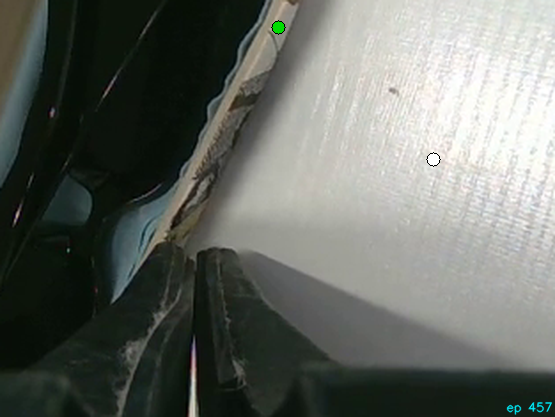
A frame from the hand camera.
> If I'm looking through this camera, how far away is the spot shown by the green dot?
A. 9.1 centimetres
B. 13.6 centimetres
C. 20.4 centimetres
B.
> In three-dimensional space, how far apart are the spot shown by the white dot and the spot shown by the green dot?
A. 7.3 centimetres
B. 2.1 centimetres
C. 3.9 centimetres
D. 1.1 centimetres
C.
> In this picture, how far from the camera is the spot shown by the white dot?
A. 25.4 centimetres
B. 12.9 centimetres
B.
